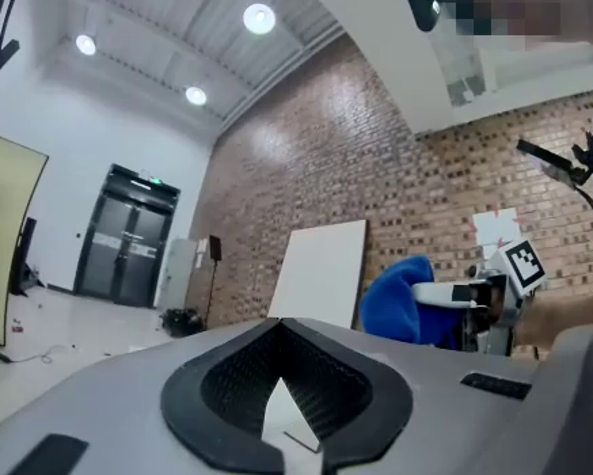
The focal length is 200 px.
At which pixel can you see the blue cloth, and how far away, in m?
(396, 299), 0.234 m

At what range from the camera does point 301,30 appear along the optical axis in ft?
10.164

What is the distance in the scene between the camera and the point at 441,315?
233 mm

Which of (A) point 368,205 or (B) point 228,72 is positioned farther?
(B) point 228,72

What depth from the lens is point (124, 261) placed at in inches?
157.86

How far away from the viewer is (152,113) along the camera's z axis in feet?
14.425

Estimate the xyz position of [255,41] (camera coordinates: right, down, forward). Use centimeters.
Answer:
(-83.9, -446.7, 342.9)

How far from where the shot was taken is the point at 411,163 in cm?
161.9

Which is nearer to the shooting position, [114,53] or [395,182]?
[395,182]

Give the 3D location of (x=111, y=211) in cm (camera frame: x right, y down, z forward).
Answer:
(-442.2, -55.5, 380.7)

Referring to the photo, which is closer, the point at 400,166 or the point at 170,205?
the point at 400,166

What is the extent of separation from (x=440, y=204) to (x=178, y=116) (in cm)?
677.1

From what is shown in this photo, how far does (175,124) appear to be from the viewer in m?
4.933

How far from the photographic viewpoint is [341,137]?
2.269 metres

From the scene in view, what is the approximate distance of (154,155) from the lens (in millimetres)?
4529

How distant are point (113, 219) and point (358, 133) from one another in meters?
5.448

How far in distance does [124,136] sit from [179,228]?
9.715ft

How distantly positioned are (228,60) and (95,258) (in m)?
5.885
